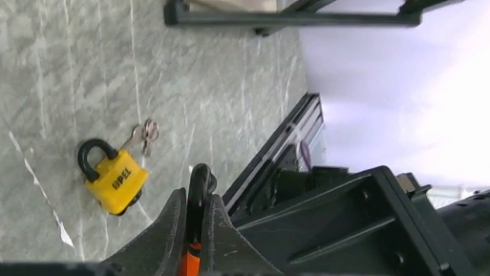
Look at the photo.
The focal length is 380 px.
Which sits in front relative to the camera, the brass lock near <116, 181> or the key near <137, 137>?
brass lock
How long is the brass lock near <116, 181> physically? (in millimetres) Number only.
70
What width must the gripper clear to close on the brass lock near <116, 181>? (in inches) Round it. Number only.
2
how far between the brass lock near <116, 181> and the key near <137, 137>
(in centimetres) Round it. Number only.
7
